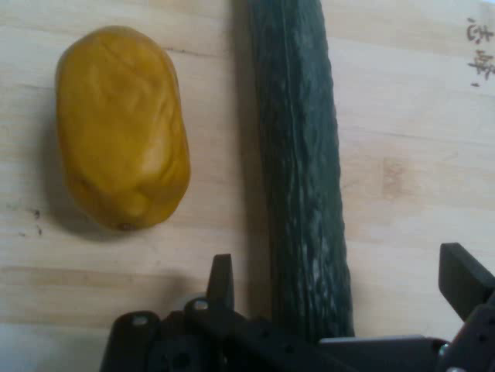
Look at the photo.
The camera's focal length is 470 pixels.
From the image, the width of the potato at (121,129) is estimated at 1.9 inches.
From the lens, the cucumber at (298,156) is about 8.2 inches away.
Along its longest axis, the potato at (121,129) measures 3.3 inches.
